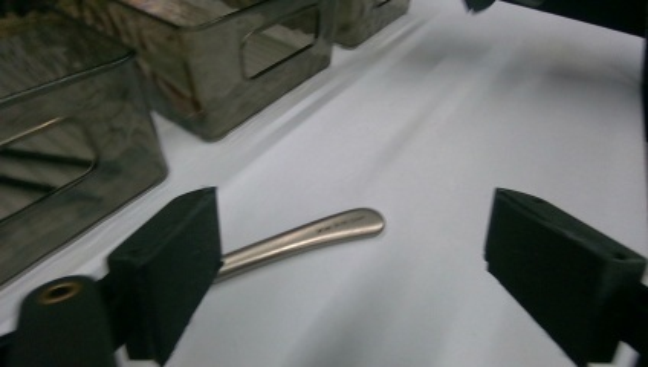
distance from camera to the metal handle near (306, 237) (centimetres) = 18
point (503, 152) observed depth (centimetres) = 25
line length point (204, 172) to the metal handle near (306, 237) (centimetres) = 8
